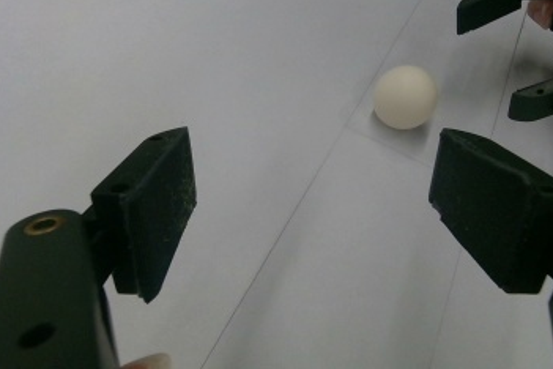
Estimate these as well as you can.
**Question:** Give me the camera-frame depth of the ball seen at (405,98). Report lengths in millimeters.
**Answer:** 205 millimeters

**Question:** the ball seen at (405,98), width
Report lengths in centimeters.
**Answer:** 3.9 centimeters

